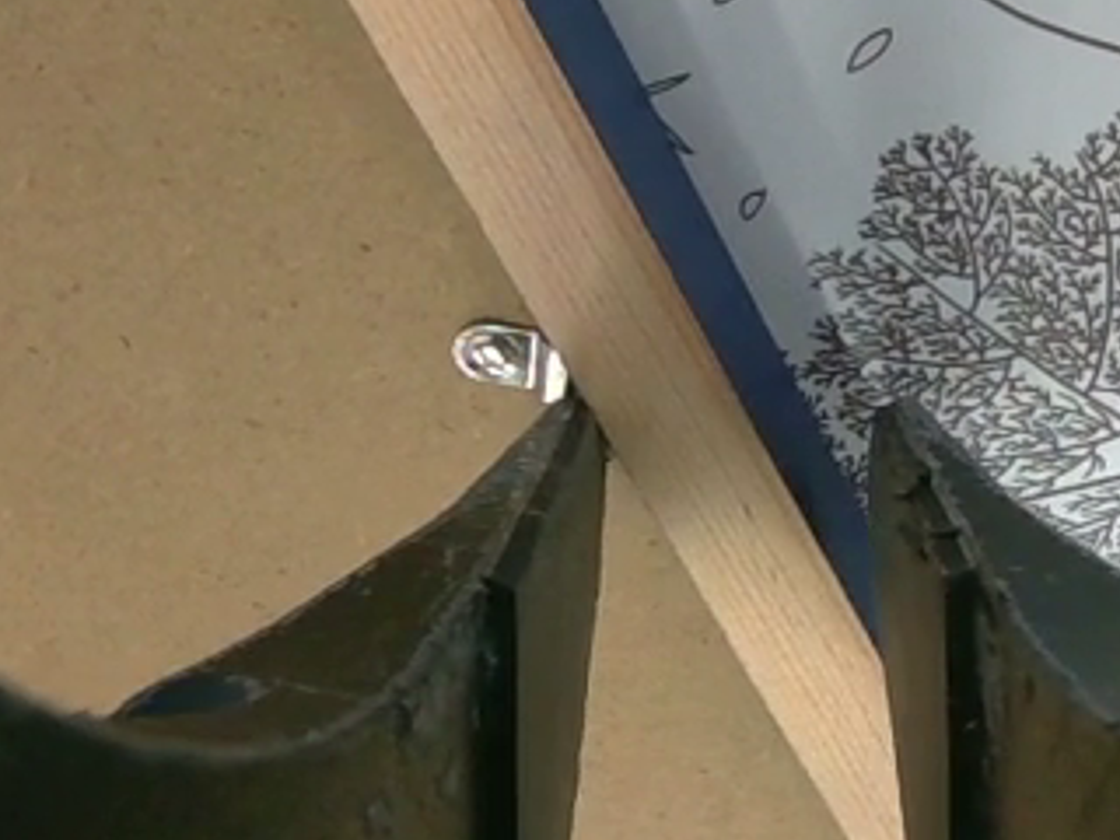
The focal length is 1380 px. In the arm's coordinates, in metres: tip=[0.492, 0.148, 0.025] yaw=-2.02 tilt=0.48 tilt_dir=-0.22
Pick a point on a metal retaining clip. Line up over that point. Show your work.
Metal retaining clip: pixel (512, 358)
Going straight down, the gripper lands at: (730, 433)
Error right in the image ≈ -0.025 m
Error up in the image ≈ 0.004 m
Image right, in the arm's axes = (cos(yaw), sin(yaw)) = (cos(-2.02), sin(-2.02)) = (-0.434, -0.901)
Image up, in the arm's axes = (-sin(yaw), cos(yaw)) = (0.901, -0.434)
Move = error right × image right + error up × image up = -0.025 × (-0.434, -0.901) + 0.004 × (0.901, -0.434) = (0.014, 0.021) m
Target = tip + move = (0.492, 0.148) + (0.014, 0.021) = (0.506, 0.169) m
Length of the move = √(0.014² + 0.021²) = 0.025 m
Lined up before the move (within 0.02 m)? 0.025 ≥ 0.02, so no
